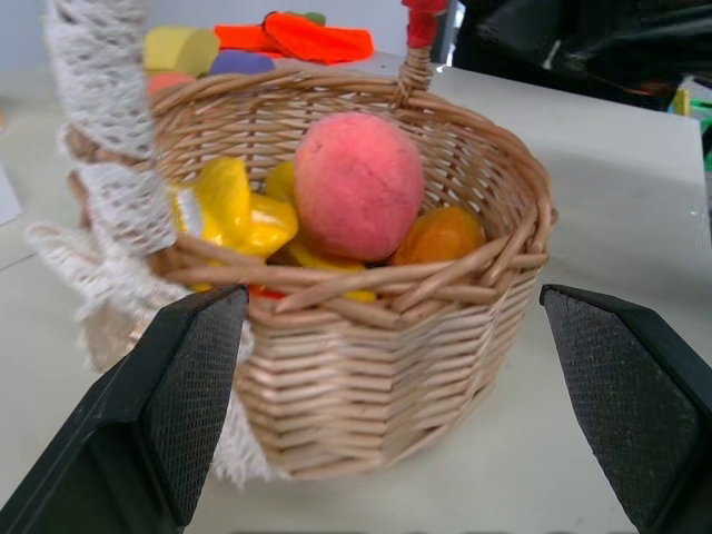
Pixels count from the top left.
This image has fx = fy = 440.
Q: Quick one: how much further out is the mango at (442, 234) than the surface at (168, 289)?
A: Approx. 100 mm.
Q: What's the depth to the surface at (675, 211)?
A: Approx. 376 mm.
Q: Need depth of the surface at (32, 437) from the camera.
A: Approx. 184 mm.
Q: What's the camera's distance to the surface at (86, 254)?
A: Approx. 118 mm.
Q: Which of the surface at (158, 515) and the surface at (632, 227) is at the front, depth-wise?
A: The surface at (158, 515).
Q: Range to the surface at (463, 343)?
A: Approx. 147 mm.
